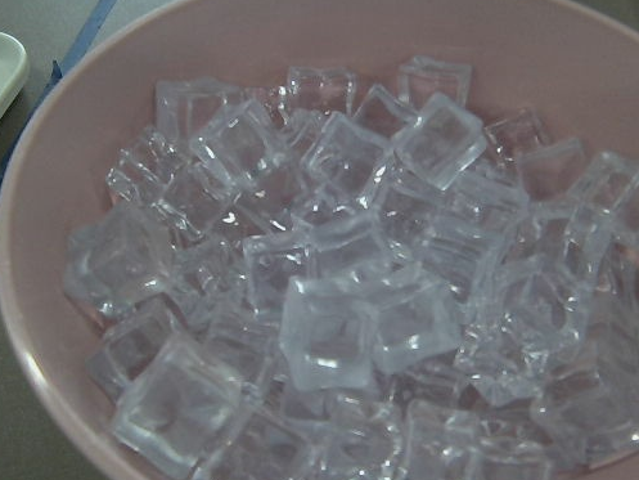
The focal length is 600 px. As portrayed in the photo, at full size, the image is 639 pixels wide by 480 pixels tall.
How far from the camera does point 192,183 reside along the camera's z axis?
20.4 centimetres

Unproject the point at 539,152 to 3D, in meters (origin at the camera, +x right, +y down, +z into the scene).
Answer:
(0.077, -0.031, 0.210)

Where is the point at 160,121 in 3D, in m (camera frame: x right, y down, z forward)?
(-0.058, -0.043, 0.216)

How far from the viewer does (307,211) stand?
0.202m

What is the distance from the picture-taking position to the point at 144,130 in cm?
21.5

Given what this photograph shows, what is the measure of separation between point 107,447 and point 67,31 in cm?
31.0

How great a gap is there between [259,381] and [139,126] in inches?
4.19

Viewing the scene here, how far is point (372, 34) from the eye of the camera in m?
0.229

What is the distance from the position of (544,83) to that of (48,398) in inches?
7.25

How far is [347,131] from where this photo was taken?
215 millimetres

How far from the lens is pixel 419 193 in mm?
205

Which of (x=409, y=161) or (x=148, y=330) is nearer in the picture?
(x=148, y=330)

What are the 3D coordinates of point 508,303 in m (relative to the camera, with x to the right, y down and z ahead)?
(0.057, 0.019, 0.181)

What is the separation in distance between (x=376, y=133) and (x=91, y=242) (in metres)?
0.115

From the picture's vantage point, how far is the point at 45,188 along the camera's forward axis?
0.168m

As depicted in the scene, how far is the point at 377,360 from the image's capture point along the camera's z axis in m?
0.170

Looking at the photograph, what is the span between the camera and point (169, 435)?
0.451ft

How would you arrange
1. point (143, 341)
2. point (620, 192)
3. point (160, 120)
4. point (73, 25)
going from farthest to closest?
point (73, 25) → point (160, 120) → point (620, 192) → point (143, 341)

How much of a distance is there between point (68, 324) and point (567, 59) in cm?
17.8

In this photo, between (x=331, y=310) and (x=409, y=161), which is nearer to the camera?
(x=331, y=310)

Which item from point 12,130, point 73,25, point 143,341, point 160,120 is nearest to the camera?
point 143,341
